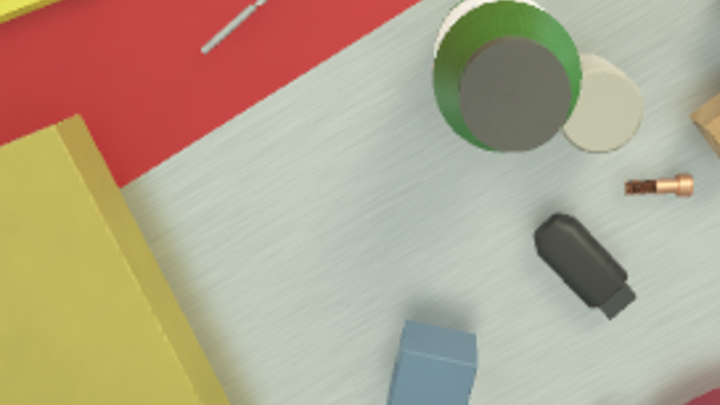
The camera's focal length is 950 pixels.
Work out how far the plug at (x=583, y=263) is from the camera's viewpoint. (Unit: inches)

14.3 in.

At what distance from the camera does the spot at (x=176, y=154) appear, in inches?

Roughly 15.1 in from the viewpoint.

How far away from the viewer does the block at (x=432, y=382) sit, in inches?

The block at (x=432, y=382) sits about 14.4 in away.

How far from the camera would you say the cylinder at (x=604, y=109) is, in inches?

Somewhere near 12.6 in.

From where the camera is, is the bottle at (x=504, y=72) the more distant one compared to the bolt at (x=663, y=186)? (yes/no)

no

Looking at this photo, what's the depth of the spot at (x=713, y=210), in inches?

Somewhere near 14.5 in.

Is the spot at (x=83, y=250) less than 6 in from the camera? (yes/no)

no

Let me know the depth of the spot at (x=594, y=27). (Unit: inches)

Close to 14.0 in.

